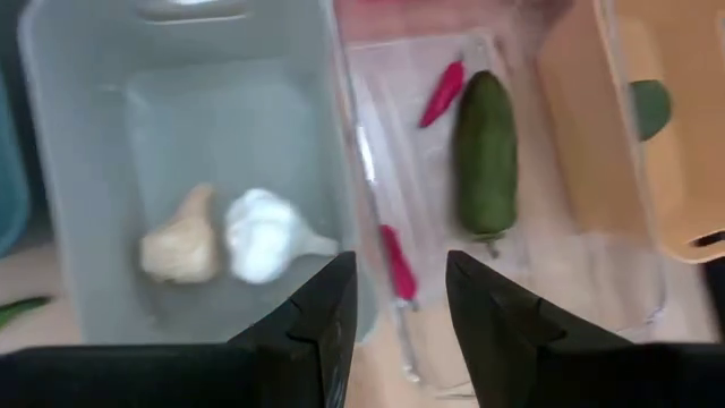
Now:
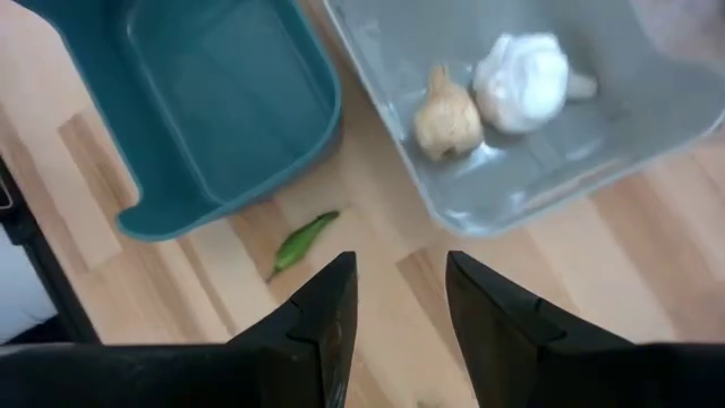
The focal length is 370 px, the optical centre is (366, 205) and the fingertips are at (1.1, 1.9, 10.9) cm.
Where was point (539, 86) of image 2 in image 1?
[258, 254]
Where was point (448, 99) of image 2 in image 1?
[182, 231]
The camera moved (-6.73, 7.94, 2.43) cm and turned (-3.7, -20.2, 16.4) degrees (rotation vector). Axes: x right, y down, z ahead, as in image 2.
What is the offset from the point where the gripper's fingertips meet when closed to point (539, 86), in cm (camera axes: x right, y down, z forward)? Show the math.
In image 1: (258, 254)
Lens distortion: small
Corrected for the turn = (258, 254) rotated by (3.7, 20.2, -16.4) degrees = (404, 238)
Disparity in y = 238 - 86 = 152 px
Pixels from centre = 238 - 205 = 33 px
Depth = (focal length * move down - pixels from centre * move ahead) / disparity = (370 * 7.94 - 33 * 2.43) / 152 = (2937.8 - 80.19) / 152 = 2857.61 / 152 = 18.8 cm
Right of the camera = (x - centre x) * depth / focal length = (539 - 366) * 18.8 / 370 = 8.8 cm
Down from the camera = (y - centre y) * depth / focal length = (86 - 205) * 18.8 / 370 = -6.0 cm
From the fingertips = (right, down, depth) - fingertips = (8.8, -6.0, 18.8) - (1.1, 1.9, 10.9) = (7.7, -7.9, 7.9) cm
Between the fingers? no
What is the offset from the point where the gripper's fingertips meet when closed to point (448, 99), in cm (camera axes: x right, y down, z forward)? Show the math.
In image 1: (182, 231)
Lens distortion: small
Corrected for the turn = (182, 231) rotated by (3.7, 20.2, -16.4) degrees = (334, 234)
Disparity in y = 234 - 99 = 135 px
Pixels from centre = 234 - 205 = 29 px
Depth = (focal length * move down - pixels from centre * move ahead) / disparity = (370 * 7.94 - 29 * 2.43) / 135 = (2937.8 - 70.47) / 135 = 2867.33 / 135 = 21.2 cm
Right of the camera = (x - centre x) * depth / focal length = (448 - 366) * 21.2 / 370 = 4.7 cm
Down from the camera = (y - centre y) * depth / focal length = (99 - 205) * 21.2 / 370 = -6.1 cm
From the fingertips = (right, down, depth) - fingertips = (4.7, -6.1, 21.2) - (1.1, 1.9, 10.9) = (3.6, -8.0, 10.3) cm
Between the fingers? no
